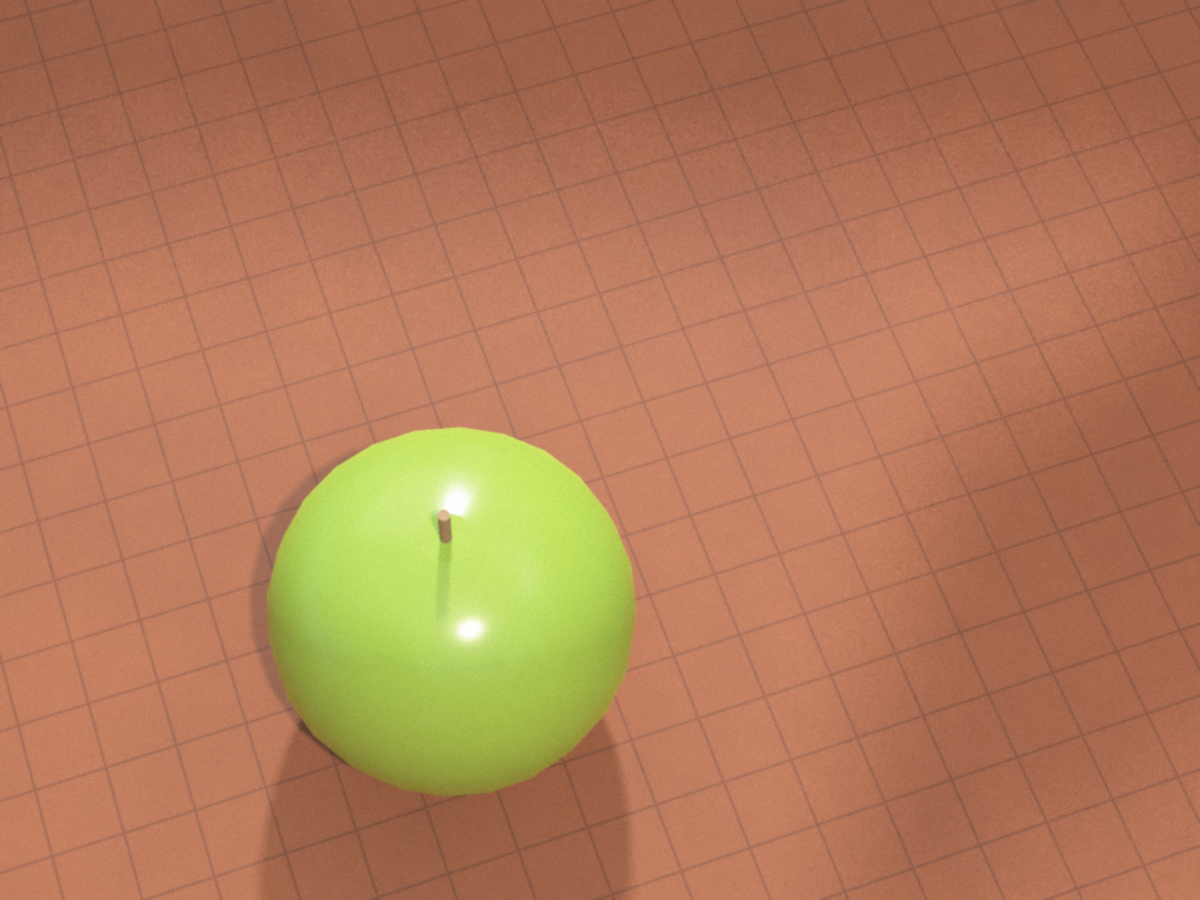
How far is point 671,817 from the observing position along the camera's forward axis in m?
0.522

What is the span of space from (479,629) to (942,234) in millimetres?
184

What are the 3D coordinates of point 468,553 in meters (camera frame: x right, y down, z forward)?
(-0.026, 0.020, 0.473)

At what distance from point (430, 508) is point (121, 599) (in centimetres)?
10.1

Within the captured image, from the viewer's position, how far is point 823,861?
518mm

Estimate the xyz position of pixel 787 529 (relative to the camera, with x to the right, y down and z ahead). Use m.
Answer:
(0.043, 0.018, 0.555)

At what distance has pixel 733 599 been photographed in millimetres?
546

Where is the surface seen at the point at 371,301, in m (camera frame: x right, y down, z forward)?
(-0.054, -0.035, 0.581)

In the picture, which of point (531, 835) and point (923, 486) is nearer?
point (531, 835)

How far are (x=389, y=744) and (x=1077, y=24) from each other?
274 mm

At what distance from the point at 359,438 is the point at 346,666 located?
0.328 ft

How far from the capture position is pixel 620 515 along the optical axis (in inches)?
21.87

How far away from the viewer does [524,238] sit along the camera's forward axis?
1.934 ft

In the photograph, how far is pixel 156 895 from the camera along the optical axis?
1.681 feet

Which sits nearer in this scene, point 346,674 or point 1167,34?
point 346,674

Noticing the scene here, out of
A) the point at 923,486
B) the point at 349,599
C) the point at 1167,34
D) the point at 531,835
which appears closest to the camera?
the point at 349,599

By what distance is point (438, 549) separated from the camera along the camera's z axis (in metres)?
0.473

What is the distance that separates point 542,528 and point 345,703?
0.169ft

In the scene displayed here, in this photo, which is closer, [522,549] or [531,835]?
[522,549]

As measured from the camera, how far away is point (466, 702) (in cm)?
47.2

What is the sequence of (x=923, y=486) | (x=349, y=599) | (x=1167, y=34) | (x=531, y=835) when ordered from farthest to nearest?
(x=1167, y=34), (x=923, y=486), (x=531, y=835), (x=349, y=599)

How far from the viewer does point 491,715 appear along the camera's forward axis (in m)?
0.474

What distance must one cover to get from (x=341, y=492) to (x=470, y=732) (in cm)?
5.5
